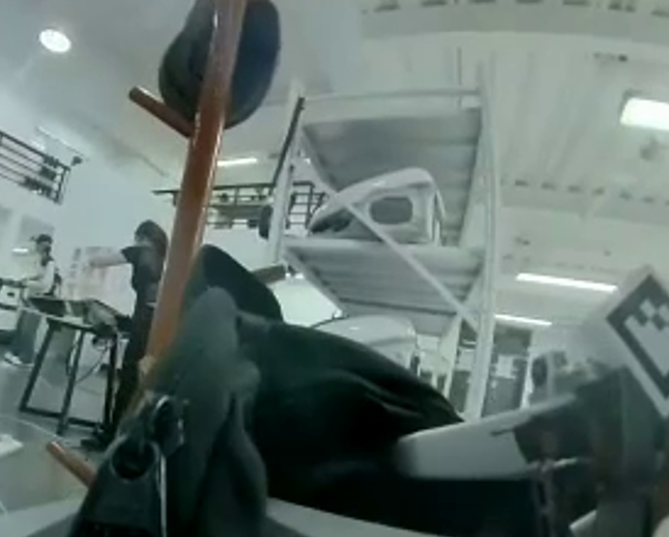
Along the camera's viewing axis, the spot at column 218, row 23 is 1.3 ft out.
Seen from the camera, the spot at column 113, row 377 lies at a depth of 6.6 ft.
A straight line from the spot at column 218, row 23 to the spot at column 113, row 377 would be 7.6 ft long.
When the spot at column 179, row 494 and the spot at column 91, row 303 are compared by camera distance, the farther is the spot at column 91, row 303.
